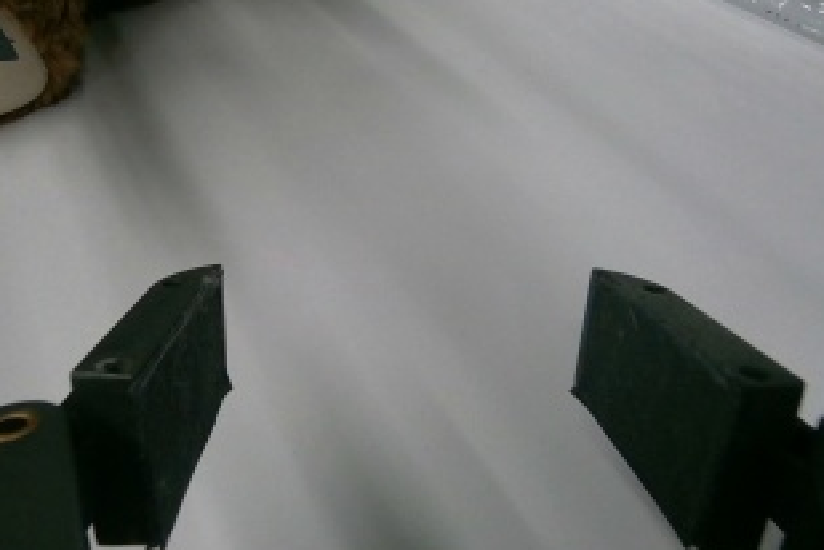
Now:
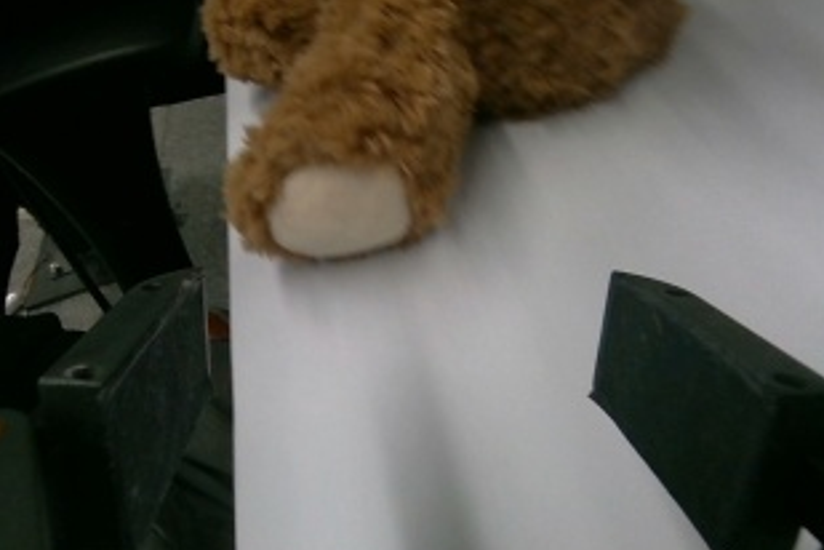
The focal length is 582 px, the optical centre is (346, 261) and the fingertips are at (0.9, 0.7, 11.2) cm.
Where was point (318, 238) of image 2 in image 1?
out of view
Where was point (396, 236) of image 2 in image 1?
[41, 91]
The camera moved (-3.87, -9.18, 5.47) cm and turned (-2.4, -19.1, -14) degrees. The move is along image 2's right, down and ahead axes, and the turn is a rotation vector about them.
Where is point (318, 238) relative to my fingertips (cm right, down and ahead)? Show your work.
In image 1: out of view, so can't triangulate
Estimated depth ≈ 19.5 cm
Right of the camera = (x - centre x) × depth / focal length = (318 - 346) × 19.5 / 582 = -0.9 cm
Down from the camera = (y - centre y) × depth / focal length = (238 - 261) × 19.5 / 582 = -0.8 cm
From the fingertips = (right, down, depth) - fingertips = (-0.9, -0.8, 19.5) - (0.9, 0.7, 11.2) = (-1.8, -1.5, 8.3) cm
Between the fingers? no
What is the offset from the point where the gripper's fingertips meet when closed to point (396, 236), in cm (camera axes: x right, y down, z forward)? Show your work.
In image 1: (41, 91)
Lens distortion: small
With the camera's turn undone = (41, 91) rotated by (2.4, 19.1, 14) degrees = (301, 41)
Parallax in y = 41 - 236 = -195 px
Pixels from centre = 41 - 261 = -220 px
Depth = (focal length × move down - pixels from centre × move ahead) / parallax = (582 × (-9.18) - (-220) × 5.47) / (-195) = (-5342.76 - (-1203.4)) / (-195) = -4139.36 / (-195) = 21.2 cm
Right of the camera = (x - centre x) × depth / focal length = (396 - 346) × 21.2 / 582 = 1.8 cm
Down from the camera = (y - centre y) × depth / focal length = (236 - 261) × 21.2 / 582 = -0.9 cm
From the fingertips = (right, down, depth) - fingertips = (1.8, -0.9, 21.2) - (0.9, 0.7, 11.2) = (0.9, -1.6, 10.0) cm
Between the fingers? no
